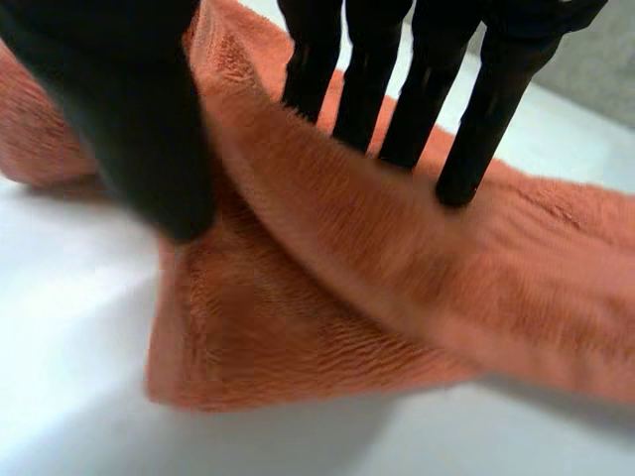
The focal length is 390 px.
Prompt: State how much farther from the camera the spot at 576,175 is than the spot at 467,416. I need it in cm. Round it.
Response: 20

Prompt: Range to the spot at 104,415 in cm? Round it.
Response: 12

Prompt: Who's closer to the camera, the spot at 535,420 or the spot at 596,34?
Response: spot at 535,420

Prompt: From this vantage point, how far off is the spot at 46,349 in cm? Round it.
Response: 12

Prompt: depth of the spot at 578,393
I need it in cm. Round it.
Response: 14

